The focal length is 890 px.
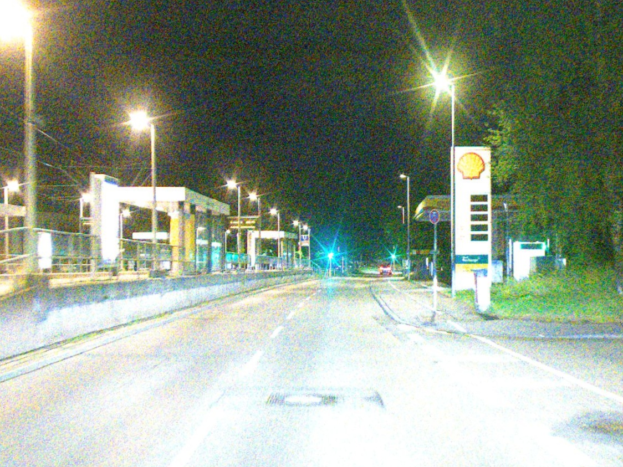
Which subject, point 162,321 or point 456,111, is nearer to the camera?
point 162,321

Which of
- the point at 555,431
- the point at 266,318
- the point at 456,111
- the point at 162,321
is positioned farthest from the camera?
the point at 456,111

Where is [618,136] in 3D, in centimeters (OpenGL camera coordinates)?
(727, 220, -2099)

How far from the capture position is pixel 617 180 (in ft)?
69.9

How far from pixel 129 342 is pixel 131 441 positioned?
8910 mm

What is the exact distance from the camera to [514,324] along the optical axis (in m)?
20.9

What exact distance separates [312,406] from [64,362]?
5156 millimetres

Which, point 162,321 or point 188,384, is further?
point 162,321

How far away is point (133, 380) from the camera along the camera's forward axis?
11.3m

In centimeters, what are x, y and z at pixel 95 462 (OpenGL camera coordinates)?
(-161, -163, -672)

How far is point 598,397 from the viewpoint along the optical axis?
32.7 ft

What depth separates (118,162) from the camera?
41599mm

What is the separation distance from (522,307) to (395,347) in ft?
26.5

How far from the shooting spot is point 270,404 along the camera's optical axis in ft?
30.9

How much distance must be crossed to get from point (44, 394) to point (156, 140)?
50.1 ft

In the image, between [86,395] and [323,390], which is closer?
[86,395]

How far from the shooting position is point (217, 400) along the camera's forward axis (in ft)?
31.9

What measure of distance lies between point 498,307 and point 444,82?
12.5m

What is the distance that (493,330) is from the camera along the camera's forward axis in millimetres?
20359

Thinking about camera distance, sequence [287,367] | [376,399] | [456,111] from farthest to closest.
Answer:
[456,111]
[287,367]
[376,399]

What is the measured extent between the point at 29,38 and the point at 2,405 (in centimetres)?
700

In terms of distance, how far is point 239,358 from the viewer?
1389cm

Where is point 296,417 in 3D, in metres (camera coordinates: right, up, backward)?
(-0.15, -1.69, -8.62)
